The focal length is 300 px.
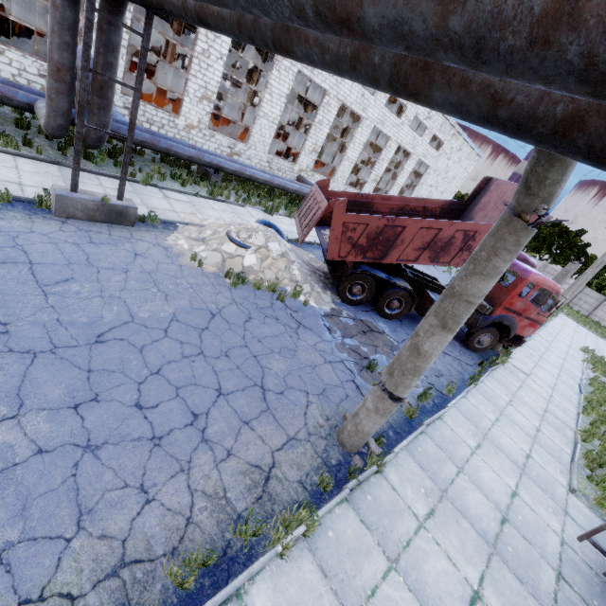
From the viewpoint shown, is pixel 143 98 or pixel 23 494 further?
pixel 143 98

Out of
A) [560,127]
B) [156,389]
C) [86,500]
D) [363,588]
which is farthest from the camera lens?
[156,389]

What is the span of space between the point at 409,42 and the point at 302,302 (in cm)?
769

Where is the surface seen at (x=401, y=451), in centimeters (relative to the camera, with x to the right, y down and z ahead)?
(198, 297, 608)

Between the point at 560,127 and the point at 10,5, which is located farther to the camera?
the point at 10,5

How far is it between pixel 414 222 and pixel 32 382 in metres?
9.17

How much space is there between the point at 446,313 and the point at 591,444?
11.2 metres

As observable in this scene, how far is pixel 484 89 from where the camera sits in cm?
204

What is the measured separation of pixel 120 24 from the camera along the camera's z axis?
6.11 metres

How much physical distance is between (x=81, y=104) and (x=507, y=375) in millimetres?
15754

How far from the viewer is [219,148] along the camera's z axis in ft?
61.7

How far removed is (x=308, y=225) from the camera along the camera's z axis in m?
9.29

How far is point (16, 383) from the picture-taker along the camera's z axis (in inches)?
157

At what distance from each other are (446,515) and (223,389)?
447 cm

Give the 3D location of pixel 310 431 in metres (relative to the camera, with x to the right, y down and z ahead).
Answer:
(0.13, 2.31, 5.46)

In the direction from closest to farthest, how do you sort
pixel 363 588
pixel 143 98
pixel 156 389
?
pixel 363 588 < pixel 156 389 < pixel 143 98

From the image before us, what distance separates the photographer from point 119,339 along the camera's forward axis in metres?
5.26

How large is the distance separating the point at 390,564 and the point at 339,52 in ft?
20.4

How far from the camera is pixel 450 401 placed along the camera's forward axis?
8.45 metres

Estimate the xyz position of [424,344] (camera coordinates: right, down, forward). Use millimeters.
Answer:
(1671, 566, 4160)

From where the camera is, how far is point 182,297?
6.95 metres

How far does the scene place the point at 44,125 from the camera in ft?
28.6
